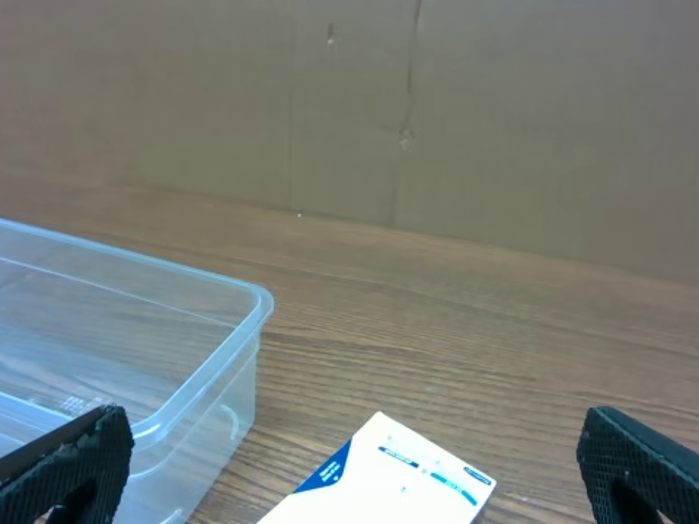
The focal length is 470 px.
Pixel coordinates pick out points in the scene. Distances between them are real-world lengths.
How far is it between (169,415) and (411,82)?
1.547 feet

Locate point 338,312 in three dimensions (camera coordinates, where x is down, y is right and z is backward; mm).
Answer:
(48, -11, -455)

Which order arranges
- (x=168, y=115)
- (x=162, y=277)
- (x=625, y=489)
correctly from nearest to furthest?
1. (x=625, y=489)
2. (x=162, y=277)
3. (x=168, y=115)

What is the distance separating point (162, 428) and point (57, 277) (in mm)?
215

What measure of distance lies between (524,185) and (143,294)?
0.446 meters

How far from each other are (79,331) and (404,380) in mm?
260

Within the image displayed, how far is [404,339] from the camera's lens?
42.3 centimetres

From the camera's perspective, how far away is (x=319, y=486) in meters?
0.247

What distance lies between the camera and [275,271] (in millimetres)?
515

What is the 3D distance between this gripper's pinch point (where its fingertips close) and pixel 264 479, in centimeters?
22.4

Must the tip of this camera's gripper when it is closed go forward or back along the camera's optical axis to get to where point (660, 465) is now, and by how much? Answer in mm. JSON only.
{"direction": "back", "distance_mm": 25}

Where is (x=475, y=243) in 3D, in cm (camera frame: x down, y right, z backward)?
(-2.4, 16.4, -61.6)

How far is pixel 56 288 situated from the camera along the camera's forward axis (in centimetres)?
35.7

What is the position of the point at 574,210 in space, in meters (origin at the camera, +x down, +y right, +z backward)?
(-0.063, 0.271, -0.569)

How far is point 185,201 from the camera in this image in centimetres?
67.0

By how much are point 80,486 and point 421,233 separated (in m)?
0.574

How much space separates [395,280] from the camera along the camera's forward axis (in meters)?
0.515

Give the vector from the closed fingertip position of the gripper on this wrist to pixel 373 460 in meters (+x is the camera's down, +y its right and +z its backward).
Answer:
(0.076, 0.014, -0.168)

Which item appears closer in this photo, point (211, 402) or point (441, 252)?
point (211, 402)

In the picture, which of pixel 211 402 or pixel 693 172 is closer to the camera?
pixel 211 402

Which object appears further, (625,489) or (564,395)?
(564,395)

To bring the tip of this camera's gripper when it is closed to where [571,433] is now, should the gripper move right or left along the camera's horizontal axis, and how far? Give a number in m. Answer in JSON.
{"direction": "right", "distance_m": 0.160}

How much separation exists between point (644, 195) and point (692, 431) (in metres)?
0.292

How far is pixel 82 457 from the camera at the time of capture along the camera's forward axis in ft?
0.263

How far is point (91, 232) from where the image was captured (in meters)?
0.564

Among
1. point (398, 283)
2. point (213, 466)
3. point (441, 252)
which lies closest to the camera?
point (213, 466)

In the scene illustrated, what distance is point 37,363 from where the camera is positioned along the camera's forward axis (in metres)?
0.363
